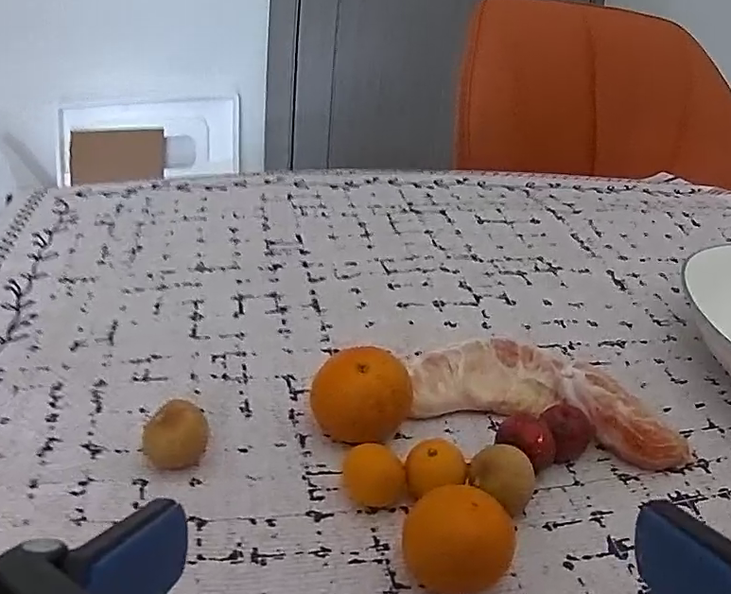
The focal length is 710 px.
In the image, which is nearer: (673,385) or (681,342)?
(673,385)

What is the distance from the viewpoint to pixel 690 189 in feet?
2.101

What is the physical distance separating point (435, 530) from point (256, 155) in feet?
5.450

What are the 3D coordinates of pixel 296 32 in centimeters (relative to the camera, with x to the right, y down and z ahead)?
(-17.7, -65.4, 165.4)

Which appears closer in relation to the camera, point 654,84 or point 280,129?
point 654,84

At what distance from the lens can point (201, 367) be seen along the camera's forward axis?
32.3 cm

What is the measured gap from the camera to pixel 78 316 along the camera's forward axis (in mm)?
369

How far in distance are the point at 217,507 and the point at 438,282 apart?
20.7 centimetres

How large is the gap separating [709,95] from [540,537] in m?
0.865

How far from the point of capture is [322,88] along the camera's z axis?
173.2 cm

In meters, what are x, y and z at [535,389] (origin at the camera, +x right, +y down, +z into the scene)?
(0.078, 0.042, 0.315)

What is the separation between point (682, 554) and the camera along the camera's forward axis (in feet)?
0.354

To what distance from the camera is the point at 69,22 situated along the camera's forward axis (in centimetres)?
152.9

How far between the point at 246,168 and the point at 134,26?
0.474 m

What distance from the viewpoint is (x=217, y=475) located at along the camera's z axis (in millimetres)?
268

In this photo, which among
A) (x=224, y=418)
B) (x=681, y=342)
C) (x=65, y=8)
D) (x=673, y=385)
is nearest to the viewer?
(x=224, y=418)

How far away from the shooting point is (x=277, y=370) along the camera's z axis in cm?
32.6
